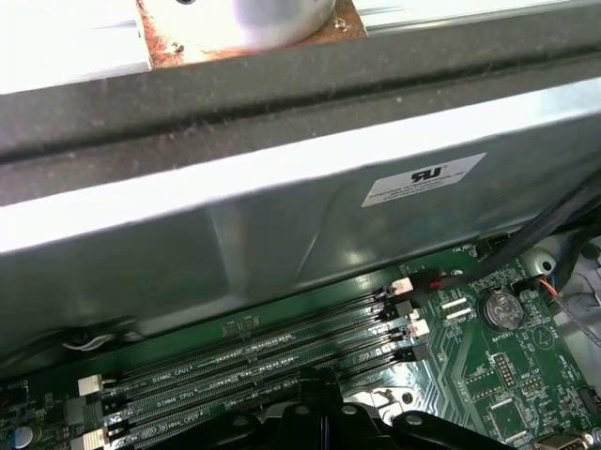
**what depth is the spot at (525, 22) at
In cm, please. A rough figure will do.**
Roughly 5 centimetres from the viewpoint.

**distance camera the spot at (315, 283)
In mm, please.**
183 millimetres from the camera.

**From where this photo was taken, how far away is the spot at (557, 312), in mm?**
Looks like 217 millimetres.

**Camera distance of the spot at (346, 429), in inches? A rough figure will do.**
It's roughly 4 inches from the lens.

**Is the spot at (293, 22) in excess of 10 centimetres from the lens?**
Yes

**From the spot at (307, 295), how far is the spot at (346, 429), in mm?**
93 millimetres

